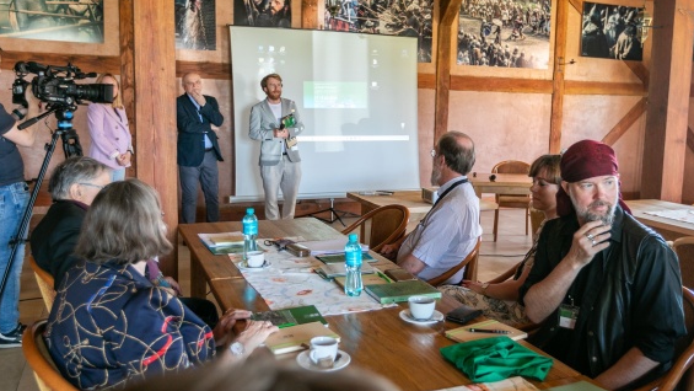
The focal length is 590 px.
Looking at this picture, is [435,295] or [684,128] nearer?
[435,295]

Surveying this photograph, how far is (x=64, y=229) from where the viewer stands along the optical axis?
7.52 feet

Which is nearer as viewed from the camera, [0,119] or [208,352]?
[208,352]

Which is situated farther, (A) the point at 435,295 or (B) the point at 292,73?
(B) the point at 292,73

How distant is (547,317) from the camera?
2057 millimetres

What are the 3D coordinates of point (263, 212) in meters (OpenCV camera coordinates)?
(-0.98, 0.20, 7.00)

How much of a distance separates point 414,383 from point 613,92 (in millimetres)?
8365

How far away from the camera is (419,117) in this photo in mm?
7709

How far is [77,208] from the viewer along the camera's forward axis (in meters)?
2.41

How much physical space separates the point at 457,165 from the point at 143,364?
192cm

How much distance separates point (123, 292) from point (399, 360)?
0.73 meters

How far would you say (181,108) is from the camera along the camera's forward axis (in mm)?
5886

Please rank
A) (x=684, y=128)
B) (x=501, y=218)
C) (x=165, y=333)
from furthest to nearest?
(x=501, y=218)
(x=684, y=128)
(x=165, y=333)

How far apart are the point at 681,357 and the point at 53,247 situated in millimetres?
2144

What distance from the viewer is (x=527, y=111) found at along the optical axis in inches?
327

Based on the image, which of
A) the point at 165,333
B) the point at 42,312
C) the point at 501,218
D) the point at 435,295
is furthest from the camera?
the point at 501,218

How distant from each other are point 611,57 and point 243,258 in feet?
25.4

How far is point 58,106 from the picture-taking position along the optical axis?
3.34 metres

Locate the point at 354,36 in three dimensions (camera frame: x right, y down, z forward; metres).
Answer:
(0.09, -1.90, 7.07)

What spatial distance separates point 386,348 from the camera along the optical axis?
5.32ft

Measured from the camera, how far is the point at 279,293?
211cm

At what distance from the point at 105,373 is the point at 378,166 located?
20.0 feet

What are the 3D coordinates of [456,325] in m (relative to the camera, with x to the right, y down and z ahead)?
(0.33, 0.40, 1.80)
